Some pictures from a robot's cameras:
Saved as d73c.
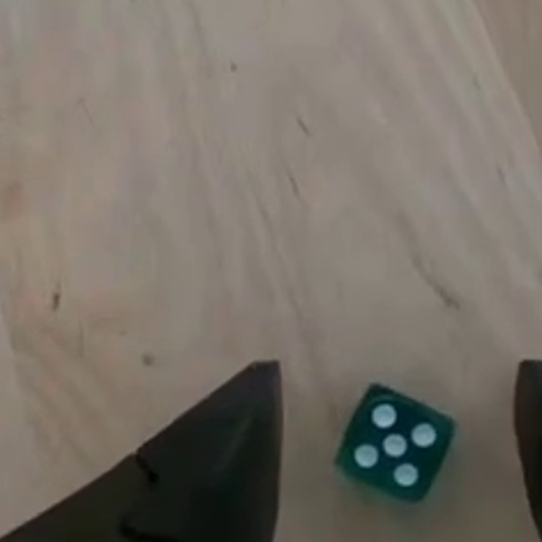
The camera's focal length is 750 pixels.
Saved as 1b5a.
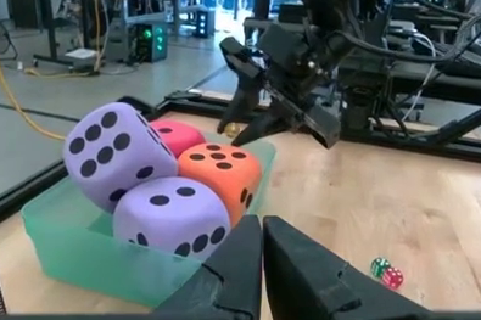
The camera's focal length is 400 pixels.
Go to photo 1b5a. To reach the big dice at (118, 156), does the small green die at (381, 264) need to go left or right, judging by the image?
left
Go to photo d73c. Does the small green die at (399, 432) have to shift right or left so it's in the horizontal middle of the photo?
left
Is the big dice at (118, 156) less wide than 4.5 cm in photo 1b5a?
no
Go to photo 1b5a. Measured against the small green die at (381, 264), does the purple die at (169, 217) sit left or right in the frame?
left
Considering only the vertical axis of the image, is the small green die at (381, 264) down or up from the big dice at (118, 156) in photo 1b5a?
down
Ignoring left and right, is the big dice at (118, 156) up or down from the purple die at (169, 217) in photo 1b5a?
up
